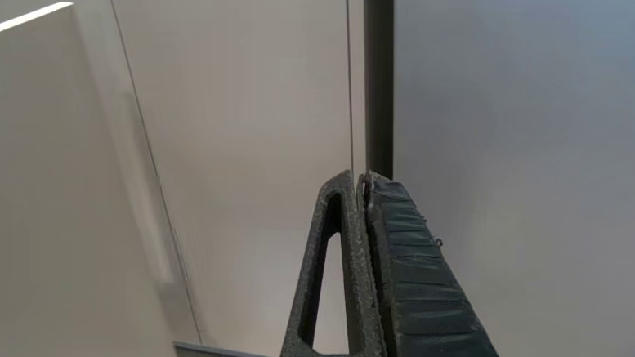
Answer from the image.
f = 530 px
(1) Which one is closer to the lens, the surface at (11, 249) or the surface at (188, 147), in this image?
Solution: surface at (11, 249)
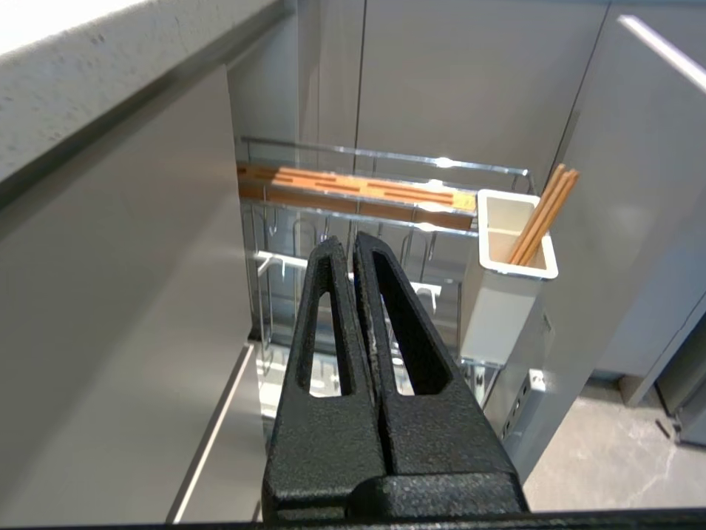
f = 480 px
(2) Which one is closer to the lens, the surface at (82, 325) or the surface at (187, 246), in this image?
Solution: surface at (82, 325)
